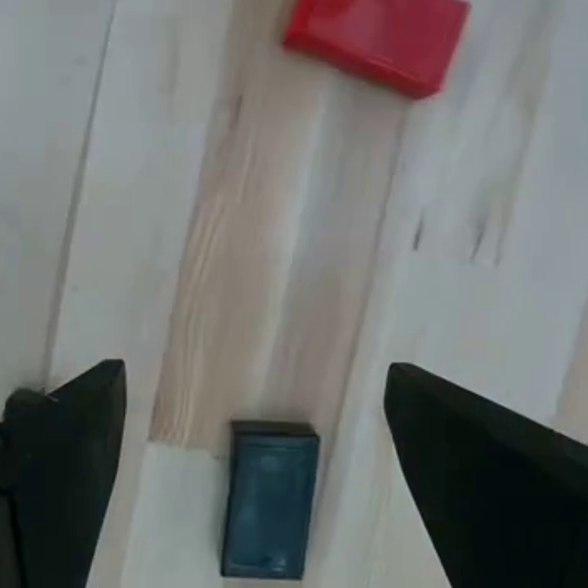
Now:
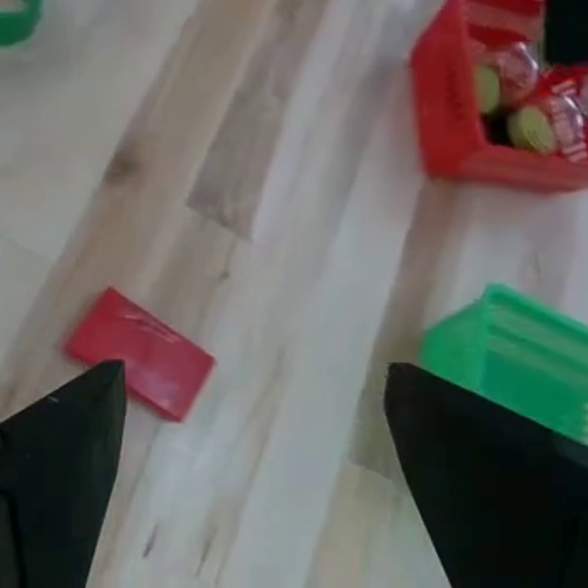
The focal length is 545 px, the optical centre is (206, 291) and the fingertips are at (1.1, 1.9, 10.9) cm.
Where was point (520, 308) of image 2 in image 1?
out of view
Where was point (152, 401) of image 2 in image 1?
[398, 74]
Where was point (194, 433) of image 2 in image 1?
[450, 110]
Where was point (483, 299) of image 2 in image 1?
out of view
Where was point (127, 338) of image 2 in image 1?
out of view
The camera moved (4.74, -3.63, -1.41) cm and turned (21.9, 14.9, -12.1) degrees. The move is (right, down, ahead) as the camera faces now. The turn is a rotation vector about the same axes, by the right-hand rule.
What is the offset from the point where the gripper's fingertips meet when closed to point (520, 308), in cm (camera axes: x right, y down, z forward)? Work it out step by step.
Same point in image 1: out of view, so can't triangulate
Estimated depth: about 27.7 cm
Right of the camera = (x - centre x) * depth / focal length = (520 - 206) * 27.7 / 545 = 16.0 cm
Down from the camera = (y - centre y) * depth / focal length = (308 - 291) * 27.7 / 545 = 0.9 cm
Offset = (right, down, depth) - fingertips = (16.0, 0.9, 27.7) - (1.1, 1.9, 10.9) = (14.9, -1.0, 16.8) cm
Between the fingers? no
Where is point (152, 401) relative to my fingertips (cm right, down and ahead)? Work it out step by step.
Same point in image 1: (398, 74)
Lens distortion: small
Without the rotation = (398, 74) rotated by (-21.9, -14.9, 12.1) degrees = (257, 323)
Disparity in x = 257 - 152 = 105 px
Pixels from centre = 257 - 206 = 51 px
Depth = (focal length * move right - pixels from centre * move ahead) / disparity = (545 * 4.74 - 51 * (-1.41)) / 105 = (2583.3 - (-71.91)) / 105 = 2655.21 / 105 = 25.3 cm
Right of the camera = (x - centre x) * depth / focal length = (152 - 206) * 25.3 / 545 = -2.5 cm
Down from the camera = (y - centre y) * depth / focal length = (401 - 291) * 25.3 / 545 = 5.1 cm
Offset = (right, down, depth) - fingertips = (-2.5, 5.1, 25.3) - (1.1, 1.9, 10.9) = (-3.6, 3.2, 14.4) cm
Between the fingers? no
